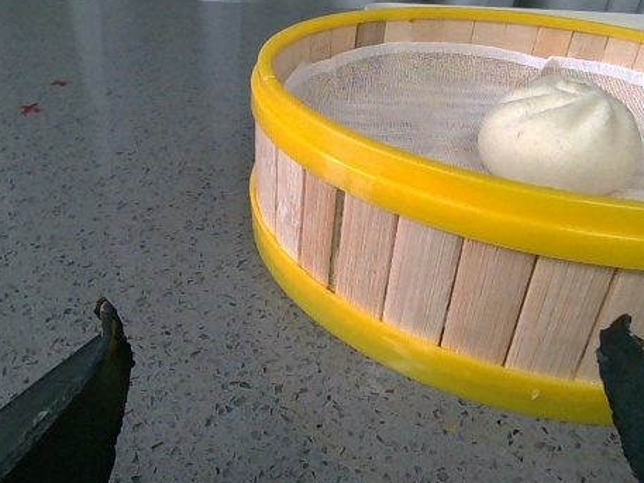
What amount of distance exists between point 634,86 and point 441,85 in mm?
98

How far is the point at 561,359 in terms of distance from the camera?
0.149m

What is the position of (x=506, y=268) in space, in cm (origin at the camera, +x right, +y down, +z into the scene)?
(4.6, 0.7, 14.0)

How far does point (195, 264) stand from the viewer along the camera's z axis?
0.692 feet

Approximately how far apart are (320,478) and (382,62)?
22.7 centimetres

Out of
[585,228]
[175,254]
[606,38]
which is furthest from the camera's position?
[606,38]

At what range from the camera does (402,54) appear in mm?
306

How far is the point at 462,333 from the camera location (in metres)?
0.155

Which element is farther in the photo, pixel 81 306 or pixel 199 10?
pixel 199 10

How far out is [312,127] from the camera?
159 mm

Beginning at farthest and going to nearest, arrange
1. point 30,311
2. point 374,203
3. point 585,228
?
point 30,311 → point 374,203 → point 585,228

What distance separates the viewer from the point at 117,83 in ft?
1.237

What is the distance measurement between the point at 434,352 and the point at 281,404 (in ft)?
0.149

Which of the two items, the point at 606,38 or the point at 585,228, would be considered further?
the point at 606,38

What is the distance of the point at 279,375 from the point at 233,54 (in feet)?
1.162

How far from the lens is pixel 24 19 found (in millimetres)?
527

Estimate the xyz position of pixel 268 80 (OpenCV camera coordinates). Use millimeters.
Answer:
(-18, -54, 186)

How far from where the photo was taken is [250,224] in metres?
0.237

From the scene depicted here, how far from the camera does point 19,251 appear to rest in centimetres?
21.1

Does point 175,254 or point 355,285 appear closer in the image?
point 355,285

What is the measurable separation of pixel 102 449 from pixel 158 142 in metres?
0.235

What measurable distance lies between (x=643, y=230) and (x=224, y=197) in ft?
0.571

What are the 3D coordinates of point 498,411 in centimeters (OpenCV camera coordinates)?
(5.0, 4.8, 16.1)
